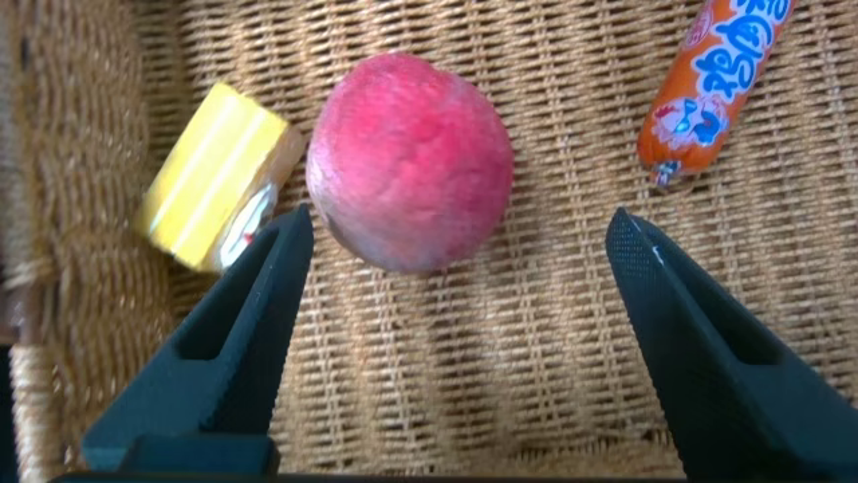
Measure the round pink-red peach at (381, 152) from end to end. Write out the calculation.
True span ~ 6.2 cm
Opposite edges: (316, 120), (503, 214)
Apparent span = sqrt((503 - 316)**2 + (214 - 120)**2) = 209 px
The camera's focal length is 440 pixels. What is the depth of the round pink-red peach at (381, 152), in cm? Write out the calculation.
Depth = focal length * true span / apparent span = 440 * 6.2 / 209 = 13.1 cm
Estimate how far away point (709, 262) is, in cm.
17.8
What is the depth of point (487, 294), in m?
0.180
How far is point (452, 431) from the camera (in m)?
0.177
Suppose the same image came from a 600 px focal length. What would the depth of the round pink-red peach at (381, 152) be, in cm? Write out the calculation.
Depth = focal length * true span / apparent span = 600 * 6.2 / 209 = 17.8 cm
